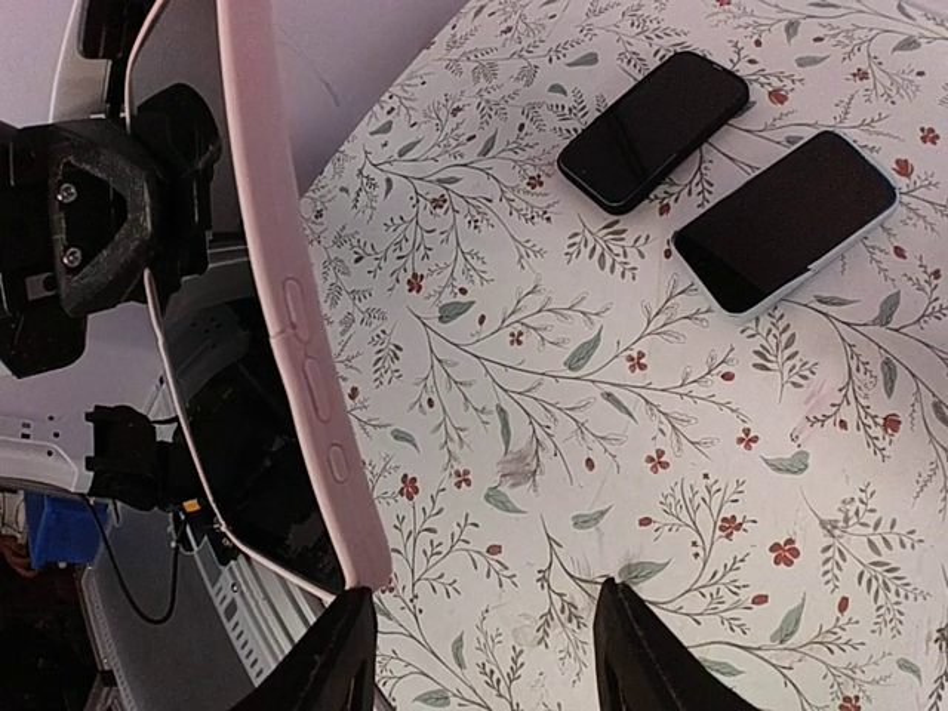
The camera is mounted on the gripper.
A crop window starts centred on the image; to bring it closer to the phone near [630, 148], should it slide left or right?
1) left
2) right
Answer: 2
Suppose the planner flips the frame vertically. Which side, right or left, holds the phone?
1) left
2) right
Answer: 2
